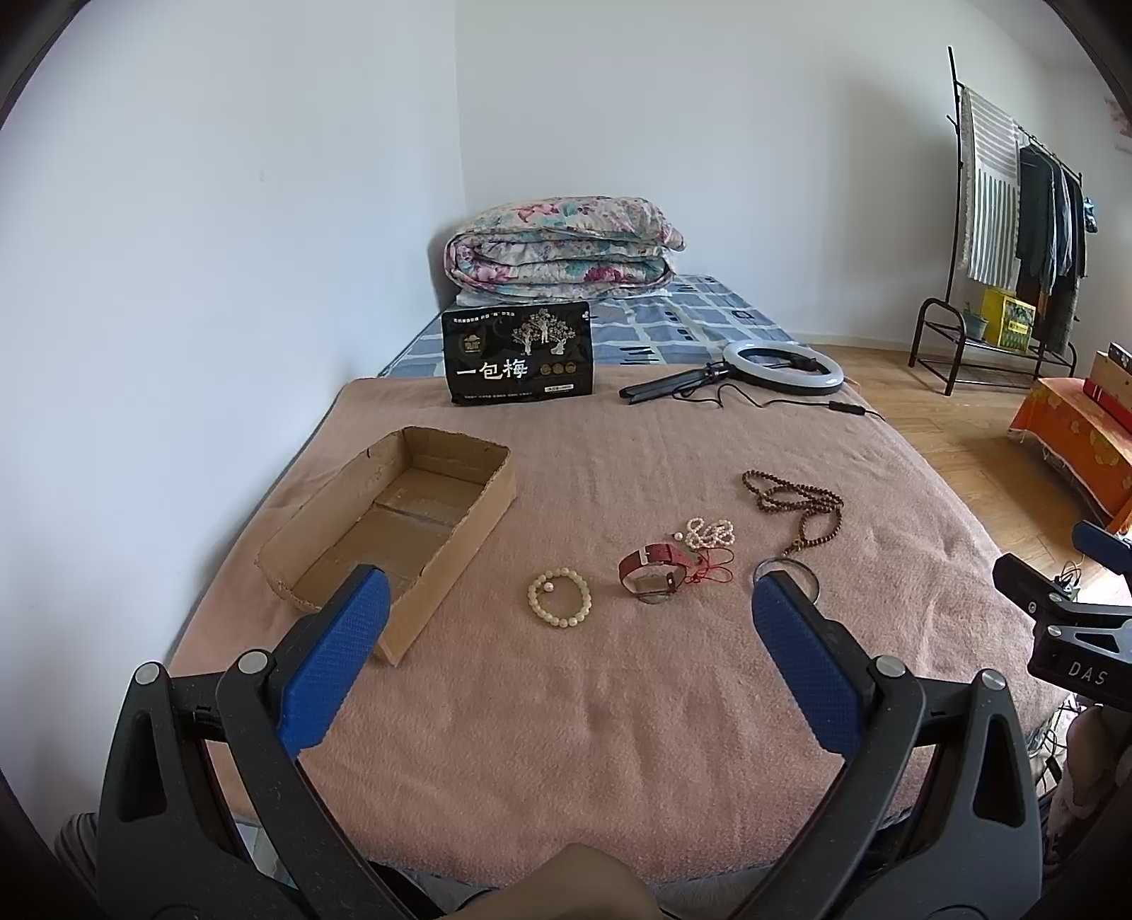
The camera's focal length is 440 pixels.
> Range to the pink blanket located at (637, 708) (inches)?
11.0 in or so.
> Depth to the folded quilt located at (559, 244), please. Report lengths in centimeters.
122.1 cm from the camera.
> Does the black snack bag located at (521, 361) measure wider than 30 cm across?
No.
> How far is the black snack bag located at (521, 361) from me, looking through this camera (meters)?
Approximately 0.674 m.
